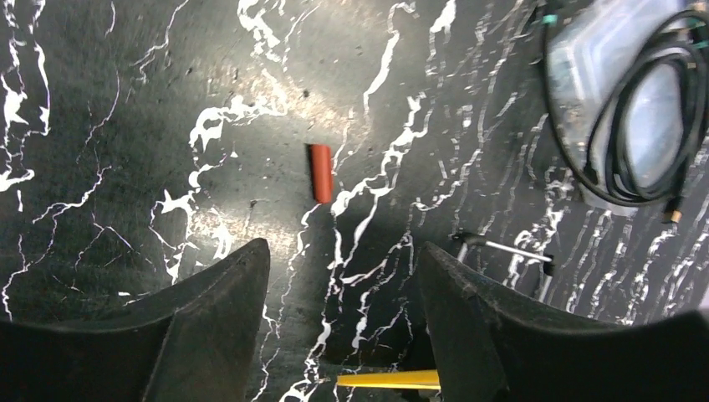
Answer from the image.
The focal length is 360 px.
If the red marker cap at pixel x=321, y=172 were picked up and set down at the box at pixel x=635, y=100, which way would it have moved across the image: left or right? Right.
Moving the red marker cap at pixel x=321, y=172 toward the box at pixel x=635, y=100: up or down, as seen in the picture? Up.
